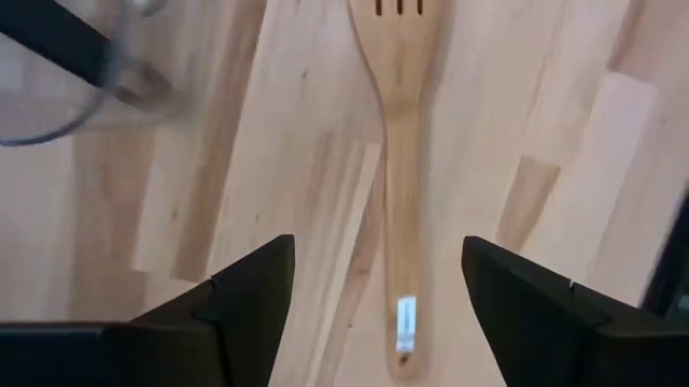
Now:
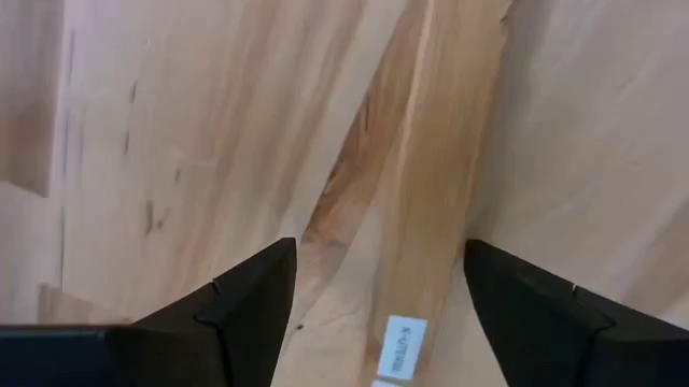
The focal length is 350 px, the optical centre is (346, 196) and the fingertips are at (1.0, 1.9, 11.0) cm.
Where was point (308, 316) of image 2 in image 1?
[354, 319]
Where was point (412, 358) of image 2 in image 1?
[413, 320]
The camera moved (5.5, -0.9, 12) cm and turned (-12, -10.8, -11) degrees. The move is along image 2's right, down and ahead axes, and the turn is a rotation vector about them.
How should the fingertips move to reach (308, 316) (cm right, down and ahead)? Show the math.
In image 1: (354, 319)
Lens distortion: small
Without the rotation = (354, 319) rotated by (12, 10.8, 11) degrees = (403, 248)
Shift in x = 403 - 308 = 95 px
Pixels from centre = 403 - 346 = 57 px
Depth = (focal length · move right - pixels from centre · move ahead) / shift = (350 · 5.5 - 57 · 12) / 95 = (1925 - 684) / 95 = 1241 / 95 = 13.1 cm
Right of the camera = (x - centre x) · depth / focal length = (308 - 346) · 13.1 / 350 = -1.4 cm
Down from the camera = (y - centre y) · depth / focal length = (316 - 196) · 13.1 / 350 = 4.5 cm
From the fingertips = (right, down, depth) - fingertips = (-1.4, 4.5, 13.1) - (1.0, 1.9, 11.0) = (-2.4, 2.6, 2.1) cm
If I closed now, would that point be between the fingertips? no
